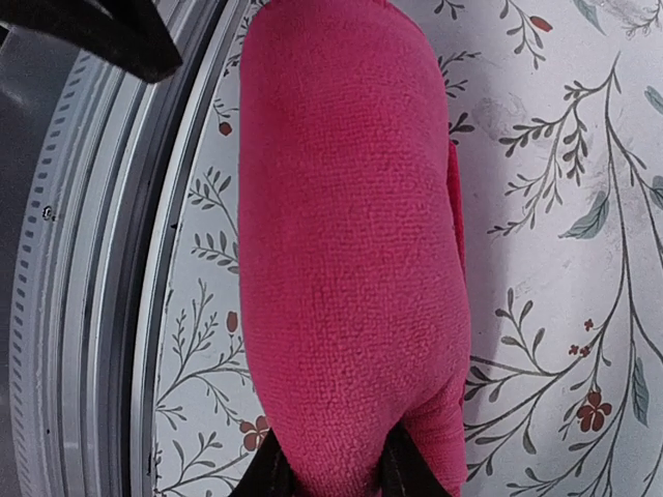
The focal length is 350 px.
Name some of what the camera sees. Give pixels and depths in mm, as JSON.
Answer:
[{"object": "roll", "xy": [352, 260], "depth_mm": 65}]

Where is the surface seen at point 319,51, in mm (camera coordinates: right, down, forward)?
(-3, -43, 70)

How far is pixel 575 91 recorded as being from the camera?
0.368 ft

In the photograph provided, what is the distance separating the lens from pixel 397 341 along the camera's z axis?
0.221ft

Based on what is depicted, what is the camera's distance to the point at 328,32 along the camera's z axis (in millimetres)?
71

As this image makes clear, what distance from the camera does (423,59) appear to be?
0.267 feet

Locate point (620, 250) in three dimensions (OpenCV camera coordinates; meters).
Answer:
(0.106, 0.002, 0.101)

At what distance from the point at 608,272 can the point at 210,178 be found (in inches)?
6.63

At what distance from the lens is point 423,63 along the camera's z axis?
0.081 metres

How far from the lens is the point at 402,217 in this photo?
68mm

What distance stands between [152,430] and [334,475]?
0.432ft

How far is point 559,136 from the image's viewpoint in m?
0.113

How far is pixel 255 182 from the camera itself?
0.241 feet

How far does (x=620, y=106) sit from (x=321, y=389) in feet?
0.509

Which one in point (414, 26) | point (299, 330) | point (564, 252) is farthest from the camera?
point (564, 252)

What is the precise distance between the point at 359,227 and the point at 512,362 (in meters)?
0.084

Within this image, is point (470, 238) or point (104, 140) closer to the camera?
point (470, 238)

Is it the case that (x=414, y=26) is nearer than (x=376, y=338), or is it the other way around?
(x=376, y=338)
